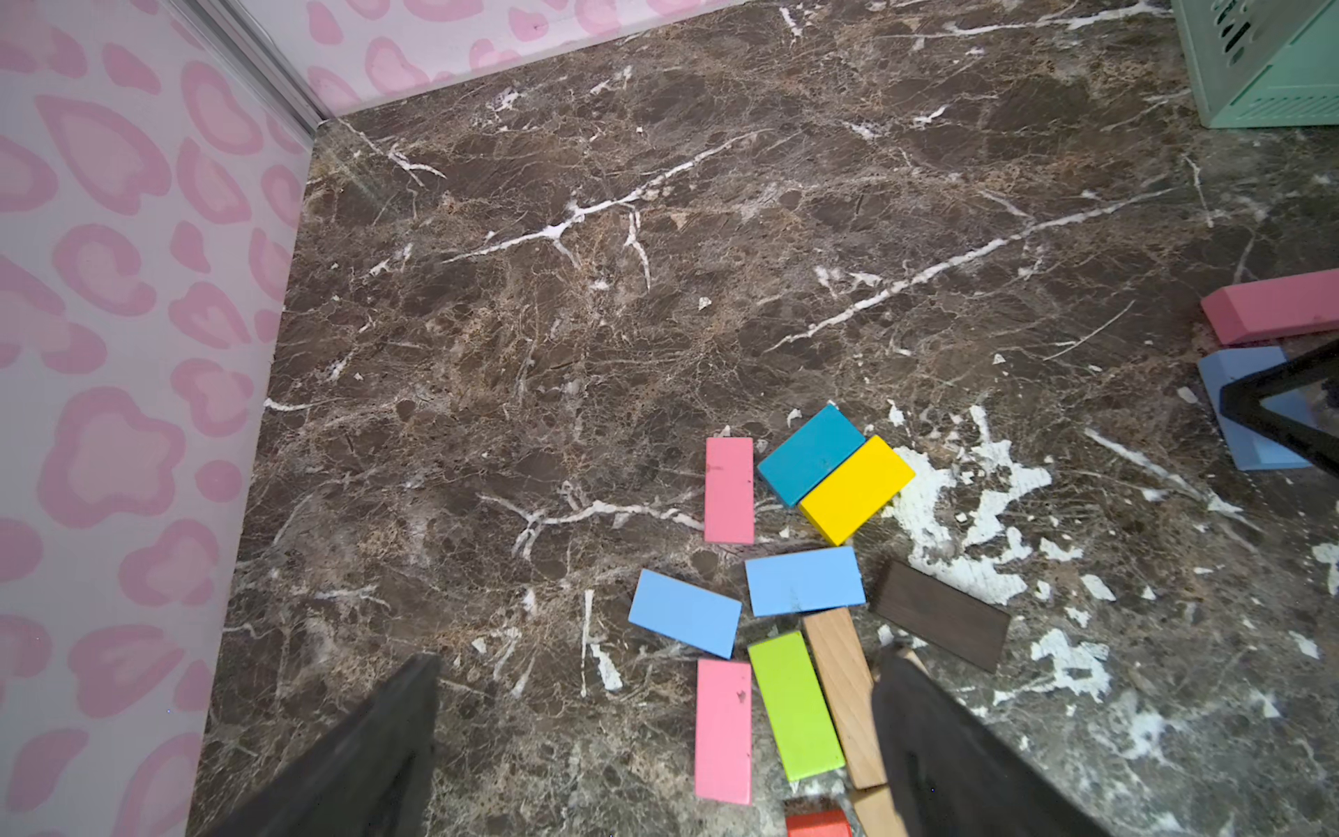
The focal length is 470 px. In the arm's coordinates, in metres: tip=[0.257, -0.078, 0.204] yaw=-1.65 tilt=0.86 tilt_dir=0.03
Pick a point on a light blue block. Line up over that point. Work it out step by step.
Light blue block: pixel (797, 582)
Going straight down, the gripper lands at: (696, 642)
Gap right in the picture ≈ 0.057 m
Gap up in the picture ≈ 0.029 m
Picture right, in the arm's axes = (cos(yaw), sin(yaw)) = (cos(-1.65), sin(-1.65)) = (-0.079, -0.997)
Picture up, in the arm's axes = (-sin(yaw), cos(yaw)) = (0.997, -0.079)
Move = gap right · picture right + gap up · picture up = 0.057 · (-0.079, -0.997) + 0.029 · (0.997, -0.079) = (0.024, -0.059) m
Target = tip + move = (0.257, -0.078) + (0.024, -0.059) = (0.281, -0.137) m
Distance to move = √(0.024² + (-0.059)²) = 0.064 m
Lined up before moving (within 0.02 m)? 0.064 ≥ 0.02, so no
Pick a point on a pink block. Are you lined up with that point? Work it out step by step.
Pink block: pixel (722, 771)
Going straight down, the gripper lands at: (696, 642)
Gap right in the picture ≈ 0.011 m
Gap up in the picture ≈ -0.056 m
Picture right, in the arm's axes = (cos(yaw), sin(yaw)) = (cos(-1.65), sin(-1.65)) = (-0.079, -0.997)
Picture up, in the arm's axes = (-sin(yaw), cos(yaw)) = (0.997, -0.079)
Move = gap right · picture right + gap up · picture up = 0.011 · (-0.079, -0.997) + (-0.056) · (0.997, -0.079) = (-0.057, -0.007) m
Target = tip + move = (0.257, -0.078) + (-0.057, -0.007) = (0.200, -0.085) m
Distance to move = √((-0.057)² + (-0.007)²) = 0.057 m
Lined up (within 0.02 m)? 0.057 ≥ 0.02, so no
